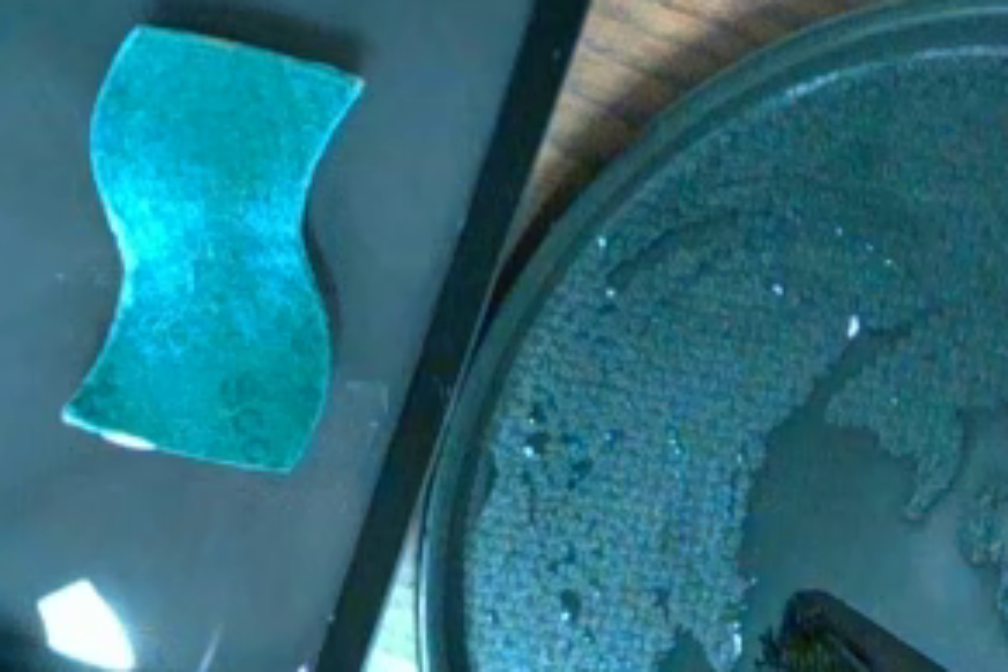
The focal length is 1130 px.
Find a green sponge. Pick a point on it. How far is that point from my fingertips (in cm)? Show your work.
Where the fingertips would meet: at (342, 649), depth: about 9.5 cm
Green sponge: at (219, 112), depth: about 30.8 cm
Forward = object depth - fingertip depth = 30.8 - 9.5 = 21.3 cm
Right of the fingertips: about -3.6 cm
Down from the fingertips: about -7.2 cm
Total distance = sqrt(forward^2 + right^2 + down^2) = sqrt(21.3^2 + (-3.6)^2 + (-7.2)^2) = 22.8 cm
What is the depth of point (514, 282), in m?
0.341
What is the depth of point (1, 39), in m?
0.333
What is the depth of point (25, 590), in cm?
34.1
